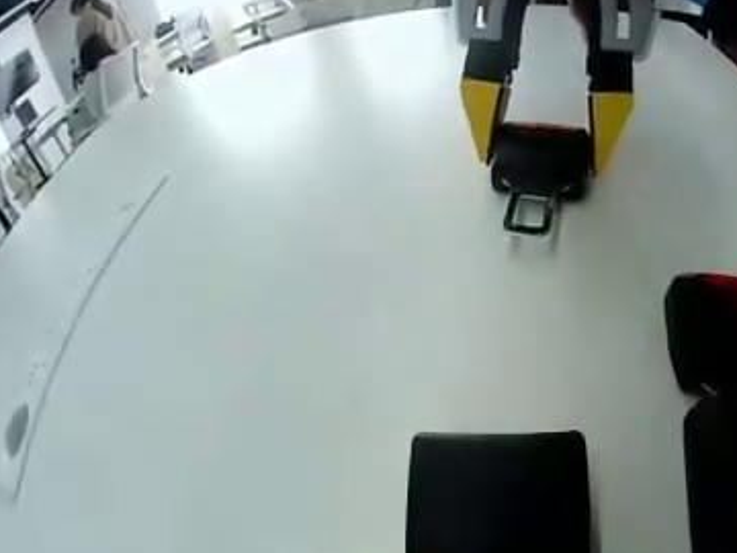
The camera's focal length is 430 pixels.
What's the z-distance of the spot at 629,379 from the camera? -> About 13.1cm
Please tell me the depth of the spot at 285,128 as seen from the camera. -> About 35.0cm
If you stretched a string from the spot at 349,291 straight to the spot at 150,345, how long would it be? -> About 11.9cm
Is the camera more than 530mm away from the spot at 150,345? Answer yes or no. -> No
